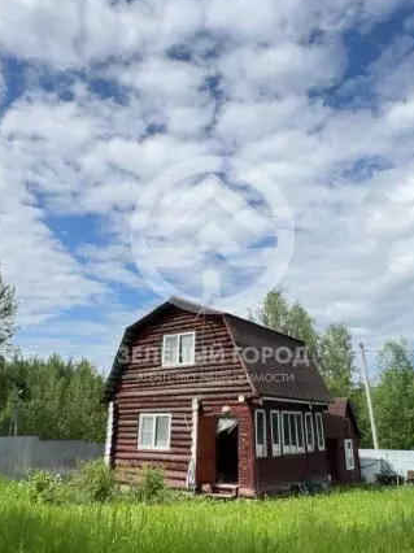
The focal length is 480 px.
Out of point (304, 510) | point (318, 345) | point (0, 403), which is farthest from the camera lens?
point (318, 345)

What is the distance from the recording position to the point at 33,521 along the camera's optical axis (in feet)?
20.4

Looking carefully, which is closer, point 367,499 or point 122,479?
point 367,499

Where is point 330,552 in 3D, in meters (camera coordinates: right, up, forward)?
(1.41, -3.14, 5.55)

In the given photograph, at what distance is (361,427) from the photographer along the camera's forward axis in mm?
41396

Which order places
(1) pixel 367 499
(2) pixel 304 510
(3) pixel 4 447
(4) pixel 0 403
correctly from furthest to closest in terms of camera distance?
(4) pixel 0 403, (3) pixel 4 447, (1) pixel 367 499, (2) pixel 304 510

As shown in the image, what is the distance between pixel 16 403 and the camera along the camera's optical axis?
39497 millimetres

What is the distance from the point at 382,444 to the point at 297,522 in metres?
33.4

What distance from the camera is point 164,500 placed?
1486 cm

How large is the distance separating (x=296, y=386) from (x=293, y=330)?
83.6 ft

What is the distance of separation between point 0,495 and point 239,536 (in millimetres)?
10337

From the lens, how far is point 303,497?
1680cm

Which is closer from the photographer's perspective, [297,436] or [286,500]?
[286,500]

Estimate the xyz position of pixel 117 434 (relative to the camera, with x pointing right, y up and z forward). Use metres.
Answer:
(-3.92, -6.96, 21.47)

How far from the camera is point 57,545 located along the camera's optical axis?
503 centimetres

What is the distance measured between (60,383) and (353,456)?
86.0ft

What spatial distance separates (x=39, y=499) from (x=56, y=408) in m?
28.8

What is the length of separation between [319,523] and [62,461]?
2740cm

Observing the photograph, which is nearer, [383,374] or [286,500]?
[286,500]

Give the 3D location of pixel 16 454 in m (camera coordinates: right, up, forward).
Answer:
(-10.85, -10.21, 27.97)

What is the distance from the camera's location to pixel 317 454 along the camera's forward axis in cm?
2256

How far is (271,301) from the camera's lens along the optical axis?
1803 inches

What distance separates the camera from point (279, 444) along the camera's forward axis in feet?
63.6
